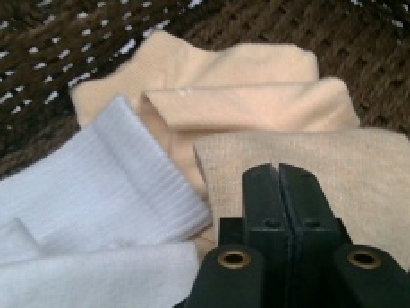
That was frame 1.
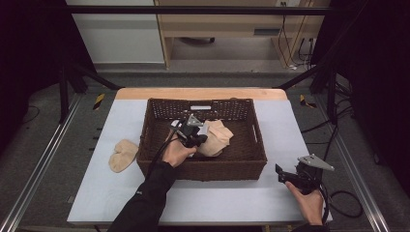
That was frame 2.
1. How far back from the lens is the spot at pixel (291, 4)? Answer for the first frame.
Approx. 24.3 cm.
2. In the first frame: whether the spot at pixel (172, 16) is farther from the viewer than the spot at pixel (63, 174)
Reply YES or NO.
YES.
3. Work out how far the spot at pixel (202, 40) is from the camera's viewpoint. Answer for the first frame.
Approx. 22.7 cm.
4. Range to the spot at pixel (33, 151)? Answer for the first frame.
Approx. 19.0 cm.
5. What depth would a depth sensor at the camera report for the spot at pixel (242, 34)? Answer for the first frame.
Approx. 22.9 cm.
